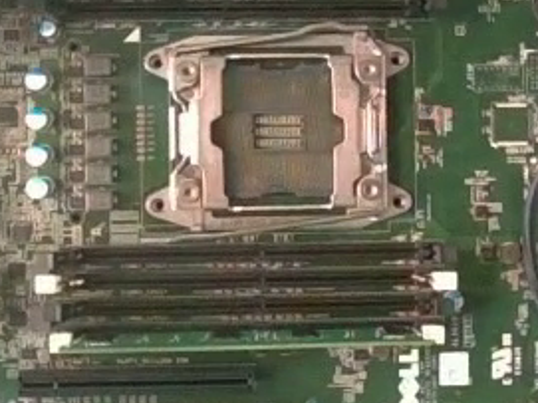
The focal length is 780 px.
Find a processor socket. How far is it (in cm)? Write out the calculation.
Pixel: (278, 114)
Endpoints: (172, 131), (387, 128)
Apparent size = √((387 − 172)² + (131 − 128)²) = 215 px
Real size ≈ 8.4 cm
Depth = focal length × real size / apparent size = 780 × 8.4 / 215 = 30.5 cm
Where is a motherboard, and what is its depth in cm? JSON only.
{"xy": [221, 143], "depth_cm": 30.6}
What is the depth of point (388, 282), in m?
0.308
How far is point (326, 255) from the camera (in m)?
0.308
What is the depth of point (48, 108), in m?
0.307
